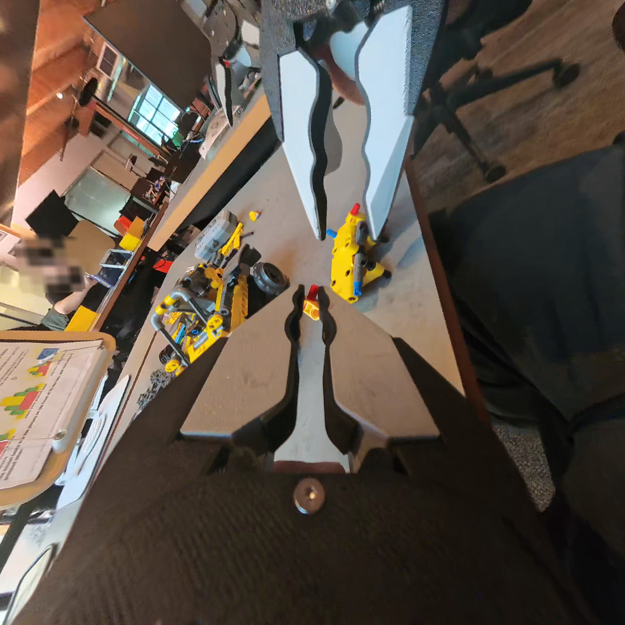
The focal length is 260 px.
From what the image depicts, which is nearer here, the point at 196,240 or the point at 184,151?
the point at 196,240

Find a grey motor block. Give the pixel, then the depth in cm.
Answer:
(216, 236), 47.9 cm

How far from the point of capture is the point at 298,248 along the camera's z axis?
0.30m

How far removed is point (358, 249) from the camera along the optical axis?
0.607 ft

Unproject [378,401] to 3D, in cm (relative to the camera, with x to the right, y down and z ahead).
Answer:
(1.8, 2.5, 7.2)

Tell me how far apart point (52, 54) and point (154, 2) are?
236.60 inches

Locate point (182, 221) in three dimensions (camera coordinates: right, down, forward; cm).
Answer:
(-36.0, -25.2, 72.3)

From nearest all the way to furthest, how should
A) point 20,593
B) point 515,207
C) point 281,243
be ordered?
point 515,207 < point 281,243 < point 20,593

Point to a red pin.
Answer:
(314, 290)

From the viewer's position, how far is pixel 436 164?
3.910 feet

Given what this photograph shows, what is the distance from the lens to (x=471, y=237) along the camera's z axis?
0.27 m

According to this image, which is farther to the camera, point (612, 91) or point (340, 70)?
point (612, 91)

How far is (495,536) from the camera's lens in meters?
0.04

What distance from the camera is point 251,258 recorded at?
27.0 cm

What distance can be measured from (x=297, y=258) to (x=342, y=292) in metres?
0.12

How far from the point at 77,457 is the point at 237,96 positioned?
0.82m

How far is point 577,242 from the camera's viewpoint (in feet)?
0.64

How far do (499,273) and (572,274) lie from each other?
0.05 meters

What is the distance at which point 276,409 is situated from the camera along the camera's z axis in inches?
2.76
